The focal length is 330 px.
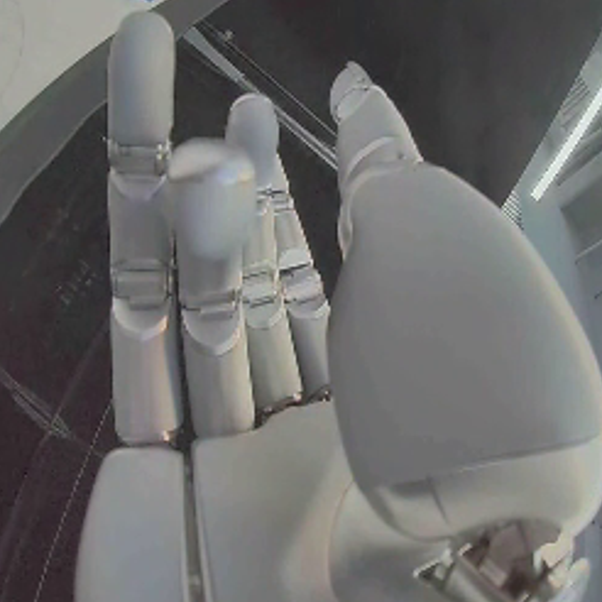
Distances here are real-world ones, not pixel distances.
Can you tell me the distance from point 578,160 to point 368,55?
2.651 meters

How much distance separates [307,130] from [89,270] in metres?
0.641

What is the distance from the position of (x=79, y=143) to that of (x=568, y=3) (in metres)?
1.602

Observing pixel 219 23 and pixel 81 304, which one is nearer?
pixel 81 304

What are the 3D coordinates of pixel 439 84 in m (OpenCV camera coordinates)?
(0.469, -0.589, 0.954)

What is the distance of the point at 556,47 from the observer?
803 mm

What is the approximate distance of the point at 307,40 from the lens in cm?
89.4

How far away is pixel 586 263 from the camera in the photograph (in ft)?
7.041

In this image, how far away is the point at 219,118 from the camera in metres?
0.762

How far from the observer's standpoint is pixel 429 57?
0.904m

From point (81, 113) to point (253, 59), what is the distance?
78.7 centimetres

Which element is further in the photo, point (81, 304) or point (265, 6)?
point (265, 6)

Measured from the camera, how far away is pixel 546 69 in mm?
858

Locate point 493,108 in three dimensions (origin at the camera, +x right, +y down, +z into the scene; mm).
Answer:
(707, -551, 985)

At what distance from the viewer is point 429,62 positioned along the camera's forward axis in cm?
91.4

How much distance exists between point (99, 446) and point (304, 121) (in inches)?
33.58

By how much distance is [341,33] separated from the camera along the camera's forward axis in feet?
2.885

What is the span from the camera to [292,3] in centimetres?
82.9

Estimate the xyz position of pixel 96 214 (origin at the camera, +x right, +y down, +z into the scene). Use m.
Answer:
(-0.479, -0.134, 0.690)

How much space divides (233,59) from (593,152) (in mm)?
3065
